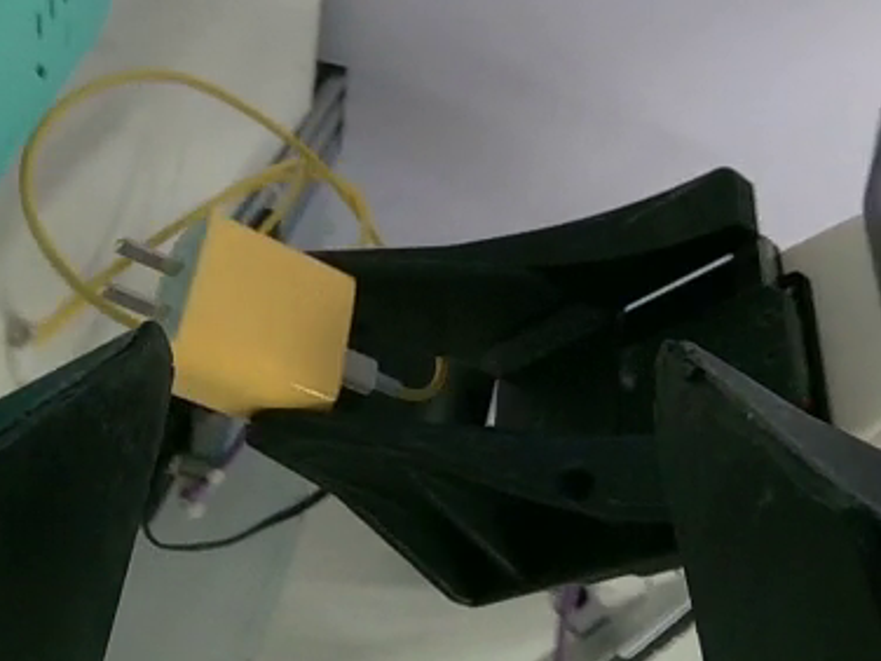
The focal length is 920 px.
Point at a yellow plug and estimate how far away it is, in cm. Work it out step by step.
Location: (265, 322)
Endpoints: (241, 415), (291, 249)
Apparent span = sqrt((291 - 241)^2 + (415 - 249)^2) = 173 px
Actual span: about 4.1 cm
Depth = focal length * actual span / apparent span = 920 * 4.1 / 173 = 21.8 cm
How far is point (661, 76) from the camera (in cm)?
68.1
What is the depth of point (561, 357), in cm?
26.8
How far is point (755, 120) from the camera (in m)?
0.689
